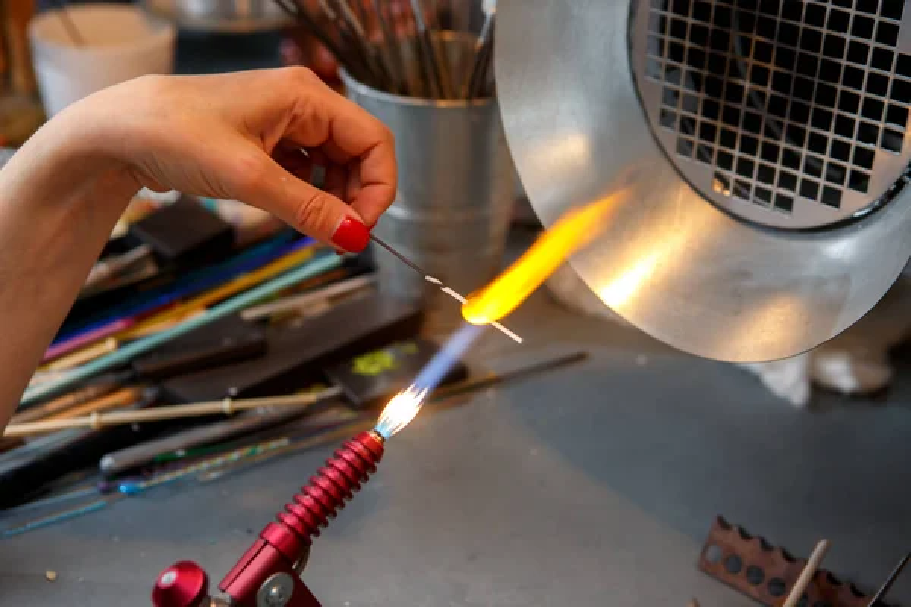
the depth at the metal container at 442,190? (Unit: cm) No need to be exact.
81 cm.
I want to know how far the metal tool at 439,284 is from the metal container at 442,190. (Unit: cm) No need to be exact.
19 cm.
What's the span of the metal container at 442,190 along its longest direction? (Unit: cm) No need to be exact.
16 cm.
